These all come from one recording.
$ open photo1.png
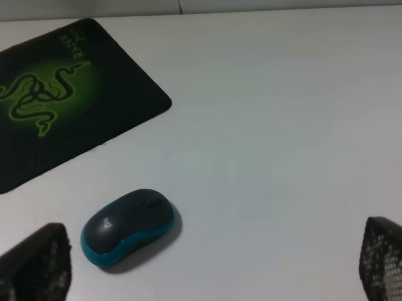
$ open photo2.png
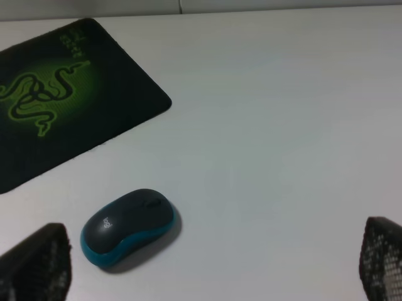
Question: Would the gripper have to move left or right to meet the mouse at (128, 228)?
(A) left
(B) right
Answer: A

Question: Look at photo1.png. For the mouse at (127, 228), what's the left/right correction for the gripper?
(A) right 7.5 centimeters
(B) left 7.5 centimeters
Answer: B

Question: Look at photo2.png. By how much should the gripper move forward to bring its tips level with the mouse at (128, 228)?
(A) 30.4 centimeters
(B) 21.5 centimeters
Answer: B

